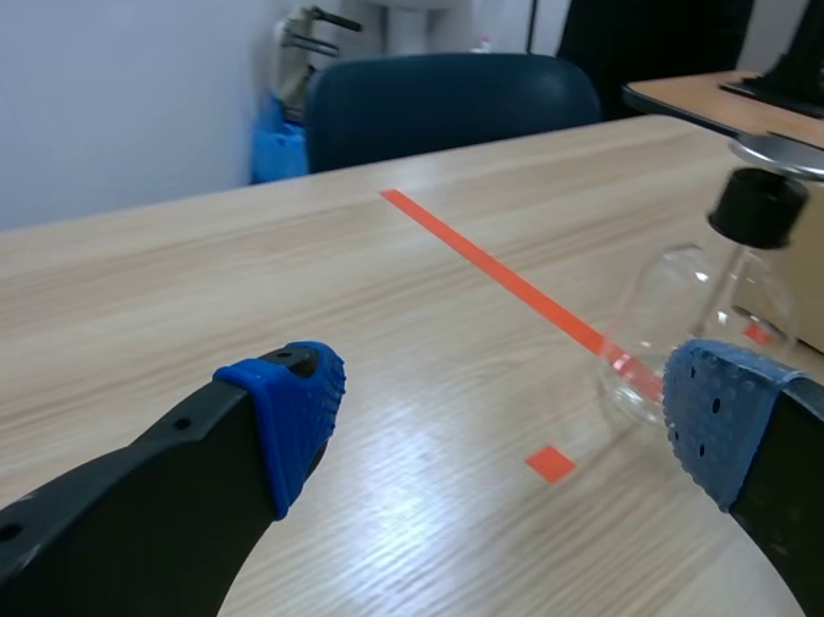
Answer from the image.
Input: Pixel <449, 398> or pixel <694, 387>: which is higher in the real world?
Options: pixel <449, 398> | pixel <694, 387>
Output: pixel <694, 387>
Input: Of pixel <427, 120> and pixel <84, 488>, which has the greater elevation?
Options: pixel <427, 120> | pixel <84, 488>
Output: pixel <84, 488>
